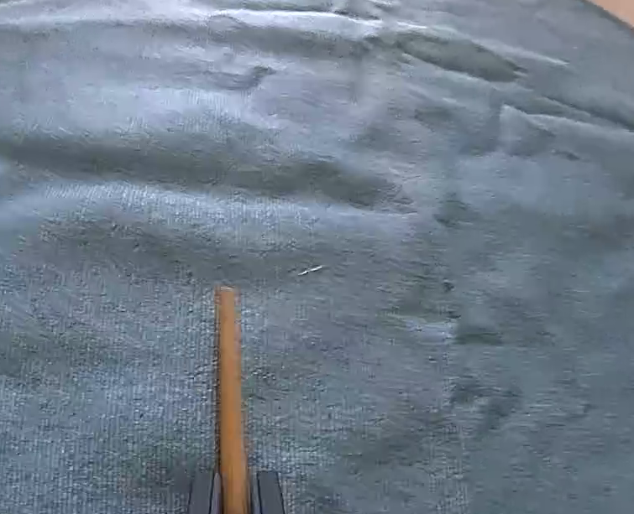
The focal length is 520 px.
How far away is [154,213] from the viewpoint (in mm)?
152

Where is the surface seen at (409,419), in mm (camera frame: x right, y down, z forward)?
(27, 46, 141)

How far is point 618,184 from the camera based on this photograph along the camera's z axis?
0.24m

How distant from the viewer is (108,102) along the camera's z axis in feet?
0.57

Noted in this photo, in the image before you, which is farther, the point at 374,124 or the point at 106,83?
the point at 374,124

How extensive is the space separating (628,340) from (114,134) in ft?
0.70

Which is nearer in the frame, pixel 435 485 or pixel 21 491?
pixel 21 491

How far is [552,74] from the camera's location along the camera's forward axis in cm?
27.9

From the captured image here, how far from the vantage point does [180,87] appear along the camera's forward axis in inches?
7.29

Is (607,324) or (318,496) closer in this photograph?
(318,496)

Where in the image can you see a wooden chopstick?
[229,382]

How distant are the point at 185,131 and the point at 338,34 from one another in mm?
101

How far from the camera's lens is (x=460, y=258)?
0.582ft

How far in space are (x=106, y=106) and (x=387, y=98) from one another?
0.372 feet

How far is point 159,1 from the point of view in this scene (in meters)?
0.21

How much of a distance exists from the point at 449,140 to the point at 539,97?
0.301ft

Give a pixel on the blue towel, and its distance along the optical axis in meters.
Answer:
[156,130], 0.171 meters

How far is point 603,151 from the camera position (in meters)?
0.25

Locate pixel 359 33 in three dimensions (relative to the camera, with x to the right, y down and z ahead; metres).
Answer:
(0.024, -0.110, 0.236)
